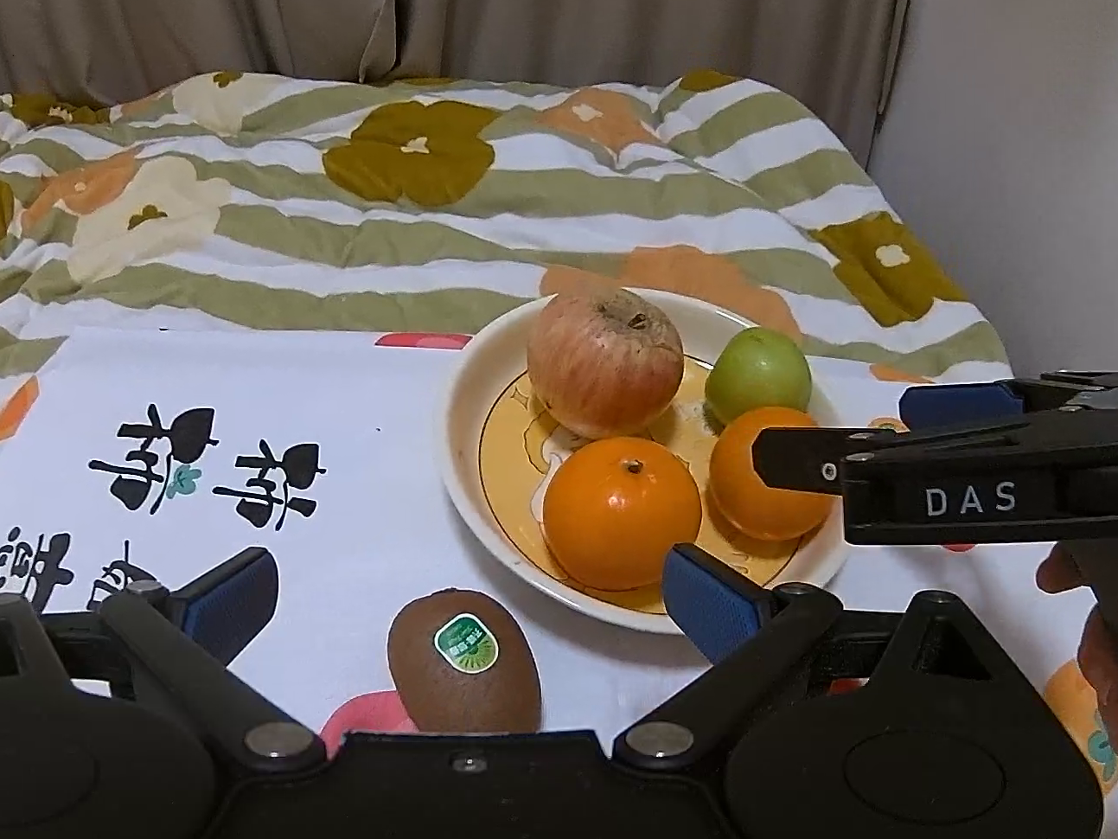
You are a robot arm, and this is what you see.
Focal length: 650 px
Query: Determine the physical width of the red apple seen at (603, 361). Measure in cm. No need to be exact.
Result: Around 7 centimetres.
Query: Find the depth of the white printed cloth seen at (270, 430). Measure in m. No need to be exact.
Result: Around 0.32 metres.
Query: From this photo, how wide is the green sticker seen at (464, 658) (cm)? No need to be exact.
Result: Around 2 centimetres.
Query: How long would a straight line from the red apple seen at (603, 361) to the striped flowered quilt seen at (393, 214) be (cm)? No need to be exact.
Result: Around 61 centimetres.
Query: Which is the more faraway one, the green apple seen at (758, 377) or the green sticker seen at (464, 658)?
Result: The green apple.
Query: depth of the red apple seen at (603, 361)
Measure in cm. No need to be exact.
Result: Around 26 centimetres.
